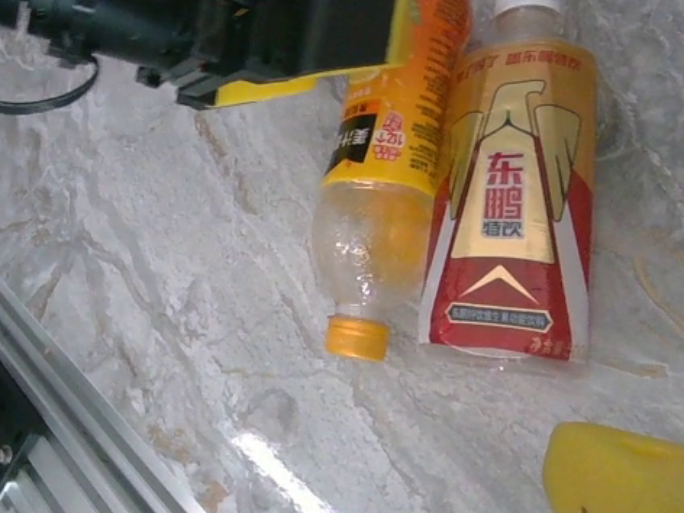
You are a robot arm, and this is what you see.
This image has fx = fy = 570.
[request] In 3D, how far are the fingertips from the orange cap?
(A) 18 cm (B) 27 cm
[reply] (A) 18 cm
